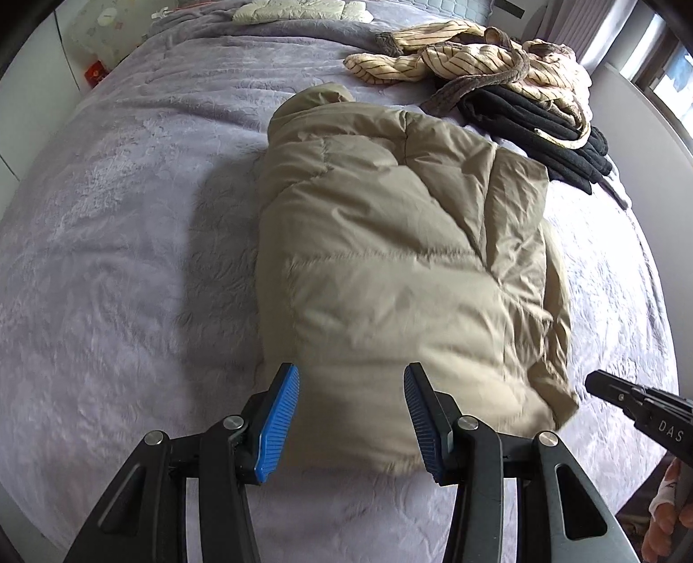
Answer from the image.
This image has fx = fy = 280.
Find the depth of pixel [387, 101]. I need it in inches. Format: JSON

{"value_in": 17.1}

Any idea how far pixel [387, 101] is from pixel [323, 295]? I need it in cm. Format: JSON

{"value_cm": 45.3}

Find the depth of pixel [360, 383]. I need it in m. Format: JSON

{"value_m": 0.130}

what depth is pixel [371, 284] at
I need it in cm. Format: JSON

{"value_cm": 14.9}

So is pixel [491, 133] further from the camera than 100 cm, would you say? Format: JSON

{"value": false}

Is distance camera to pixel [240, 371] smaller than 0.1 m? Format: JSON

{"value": false}

